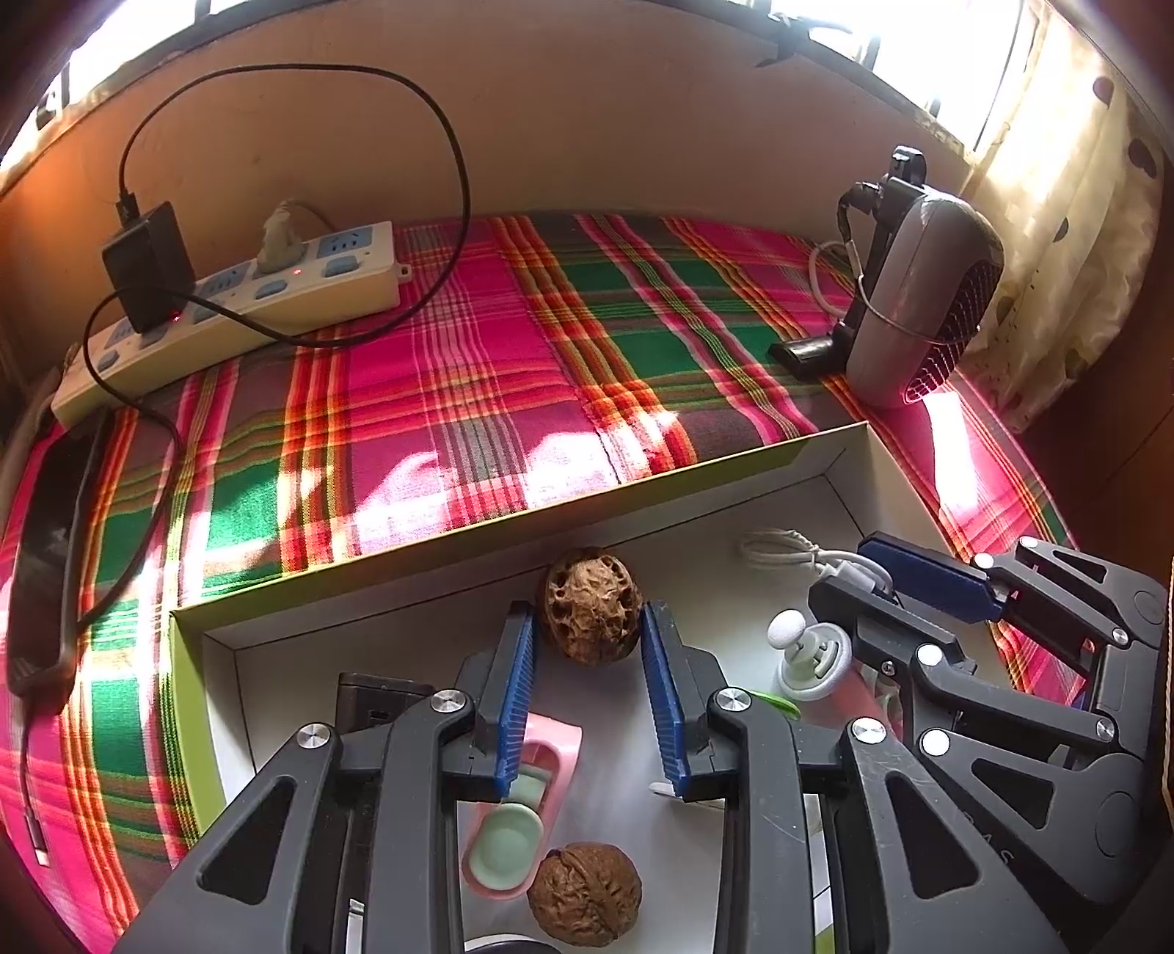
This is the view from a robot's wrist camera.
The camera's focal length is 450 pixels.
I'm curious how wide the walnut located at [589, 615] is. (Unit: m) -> 0.025 m
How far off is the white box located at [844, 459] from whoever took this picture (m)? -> 0.164 m
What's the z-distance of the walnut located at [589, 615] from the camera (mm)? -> 108 mm
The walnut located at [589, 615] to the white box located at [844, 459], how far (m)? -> 0.127 m
